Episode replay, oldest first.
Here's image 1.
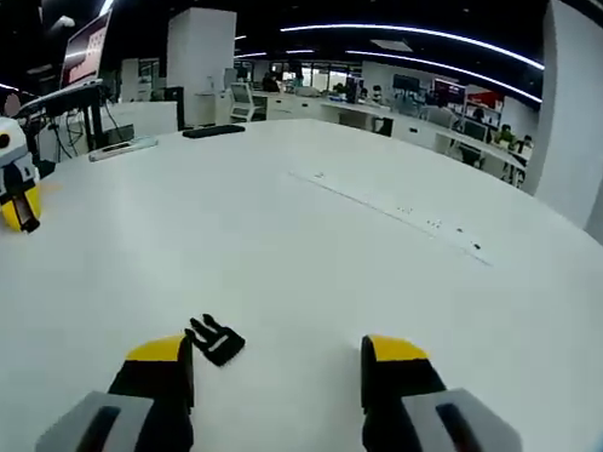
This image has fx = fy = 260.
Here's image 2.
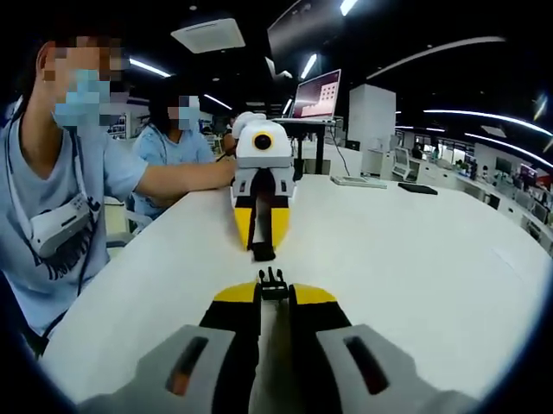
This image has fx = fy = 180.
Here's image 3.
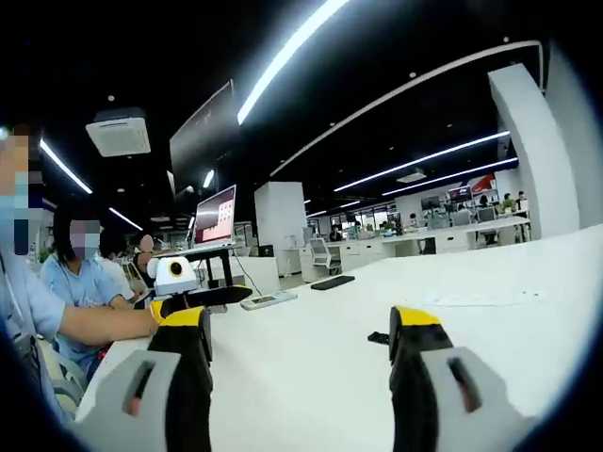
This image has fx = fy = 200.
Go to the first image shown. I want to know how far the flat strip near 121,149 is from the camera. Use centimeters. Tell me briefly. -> Roughly 42.0cm.
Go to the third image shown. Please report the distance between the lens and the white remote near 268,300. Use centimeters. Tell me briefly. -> It's roughly 52.2cm from the lens.
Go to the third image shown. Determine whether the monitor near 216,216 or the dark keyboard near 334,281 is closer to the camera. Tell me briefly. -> Closer: the dark keyboard
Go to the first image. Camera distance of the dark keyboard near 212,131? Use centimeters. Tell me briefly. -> Somewhere near 57.1cm.
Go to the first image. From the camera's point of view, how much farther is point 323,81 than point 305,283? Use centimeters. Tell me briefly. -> 471.4cm.
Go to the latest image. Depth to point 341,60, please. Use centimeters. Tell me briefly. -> Maybe 172.6cm.
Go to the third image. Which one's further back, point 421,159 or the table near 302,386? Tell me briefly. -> Point 421,159 is the more distant one.
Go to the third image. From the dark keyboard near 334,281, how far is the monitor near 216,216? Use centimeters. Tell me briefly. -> 58.4cm
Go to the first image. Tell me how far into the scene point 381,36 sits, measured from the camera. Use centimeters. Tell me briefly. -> The camera is 412.4cm from point 381,36.
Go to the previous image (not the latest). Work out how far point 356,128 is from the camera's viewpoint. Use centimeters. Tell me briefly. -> I'd say 441.5cm.
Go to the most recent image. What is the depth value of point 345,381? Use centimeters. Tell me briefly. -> Maybe 16.6cm.
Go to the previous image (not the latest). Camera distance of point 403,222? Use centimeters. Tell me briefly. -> It's 25.0cm away.
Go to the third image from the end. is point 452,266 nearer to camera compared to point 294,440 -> nope
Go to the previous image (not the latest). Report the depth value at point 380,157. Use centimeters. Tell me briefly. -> I'd estimate 375.4cm.
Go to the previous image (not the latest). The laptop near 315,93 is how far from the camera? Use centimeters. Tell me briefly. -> Close to 72.3cm.
